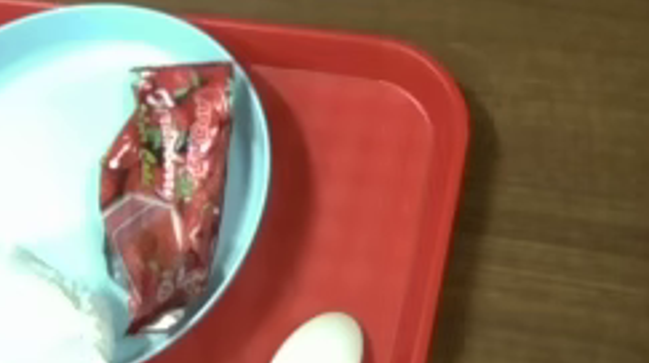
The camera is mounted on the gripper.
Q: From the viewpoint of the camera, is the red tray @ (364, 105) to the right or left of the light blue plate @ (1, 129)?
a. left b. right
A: b. right
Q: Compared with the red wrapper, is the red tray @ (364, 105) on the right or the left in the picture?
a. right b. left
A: a. right
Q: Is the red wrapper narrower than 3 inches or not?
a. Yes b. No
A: a. Yes
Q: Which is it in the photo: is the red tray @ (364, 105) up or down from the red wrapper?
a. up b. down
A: a. up
